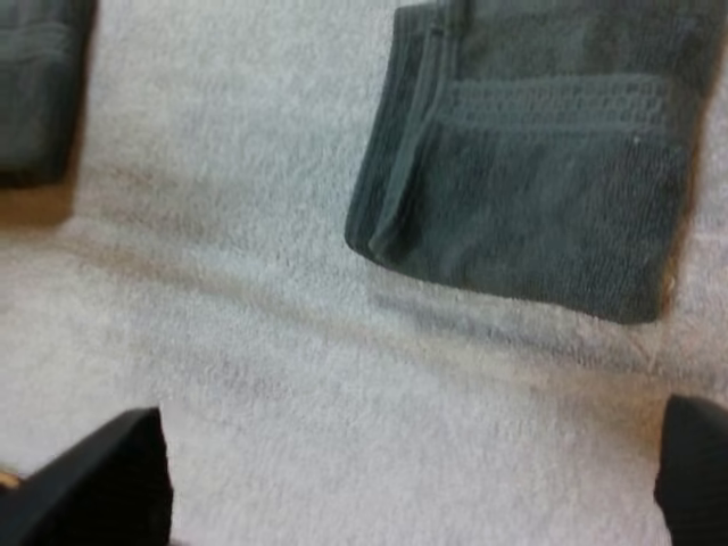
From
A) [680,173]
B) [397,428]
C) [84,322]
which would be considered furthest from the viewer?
[84,322]

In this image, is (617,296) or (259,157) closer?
(617,296)

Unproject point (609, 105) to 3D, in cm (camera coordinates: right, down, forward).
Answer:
(10.7, -8.1, 31.6)

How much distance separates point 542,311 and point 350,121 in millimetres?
153

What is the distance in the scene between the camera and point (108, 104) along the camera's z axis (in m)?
0.483

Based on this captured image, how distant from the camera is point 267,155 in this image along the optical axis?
413 mm

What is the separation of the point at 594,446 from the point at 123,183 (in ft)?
1.111

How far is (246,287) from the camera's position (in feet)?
1.329

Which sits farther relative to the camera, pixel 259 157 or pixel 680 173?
pixel 259 157

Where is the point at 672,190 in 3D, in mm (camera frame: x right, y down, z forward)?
(127, -39, 295)

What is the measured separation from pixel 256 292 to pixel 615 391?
20.3cm

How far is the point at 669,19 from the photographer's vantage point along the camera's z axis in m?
0.305

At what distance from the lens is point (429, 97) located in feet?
1.195

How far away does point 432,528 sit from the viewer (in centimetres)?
33.6

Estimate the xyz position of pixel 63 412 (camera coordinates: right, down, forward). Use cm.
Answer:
(-20.7, 8.6, 46.8)

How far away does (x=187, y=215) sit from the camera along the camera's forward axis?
0.437 metres

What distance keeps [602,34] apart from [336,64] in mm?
148

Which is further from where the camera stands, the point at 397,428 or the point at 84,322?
the point at 84,322

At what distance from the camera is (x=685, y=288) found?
0.970 ft

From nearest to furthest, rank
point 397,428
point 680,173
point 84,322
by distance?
point 680,173 < point 397,428 < point 84,322

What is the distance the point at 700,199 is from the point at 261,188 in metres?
0.236

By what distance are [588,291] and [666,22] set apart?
122 mm

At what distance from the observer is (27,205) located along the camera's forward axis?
1.671 ft
